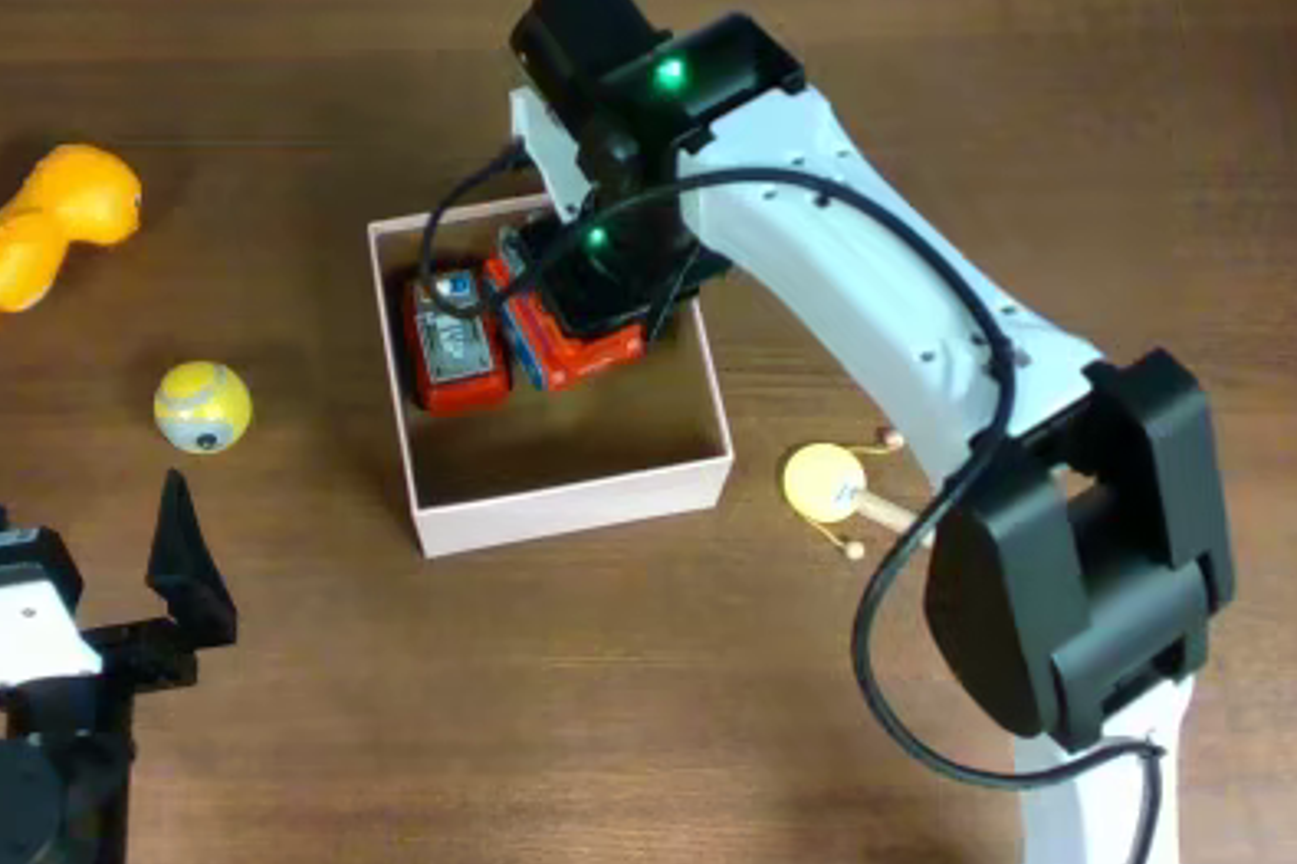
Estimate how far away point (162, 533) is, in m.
0.72
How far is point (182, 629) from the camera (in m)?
0.74
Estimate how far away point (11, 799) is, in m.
0.59
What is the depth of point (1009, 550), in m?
0.48
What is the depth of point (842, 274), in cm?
54.6
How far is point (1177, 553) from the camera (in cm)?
51.4
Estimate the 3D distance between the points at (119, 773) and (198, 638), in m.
0.08
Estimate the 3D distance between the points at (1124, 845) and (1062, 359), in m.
0.23
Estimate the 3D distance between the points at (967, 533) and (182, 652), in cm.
40.7
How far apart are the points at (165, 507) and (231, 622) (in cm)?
6.6
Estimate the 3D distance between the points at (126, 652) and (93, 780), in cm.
5.8
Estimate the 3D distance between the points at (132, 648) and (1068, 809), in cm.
41.2
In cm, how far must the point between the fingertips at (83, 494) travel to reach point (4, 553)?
5.2
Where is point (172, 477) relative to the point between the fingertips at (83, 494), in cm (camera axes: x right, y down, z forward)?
4.9, -1.0, -1.5
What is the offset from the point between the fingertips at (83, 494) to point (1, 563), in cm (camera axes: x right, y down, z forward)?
-4.2, 3.5, -0.1
